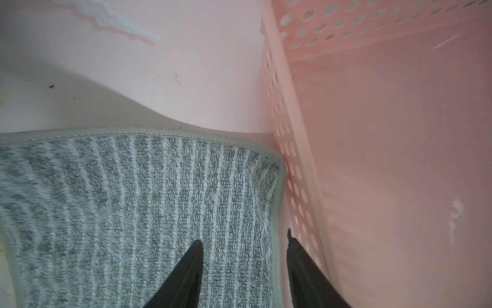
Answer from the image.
> Assume the gripper stays where it is. Does the dishcloth at (133, 199) need to move right to align with it? Return a boolean.
True
> If only the pink perforated basket at (373, 133) can move, must it move right to line up with the gripper? Return a boolean.
False
> To get the dishcloth at (133, 199) onto the pink perforated basket at (373, 133), is the required image direction down or up?
up
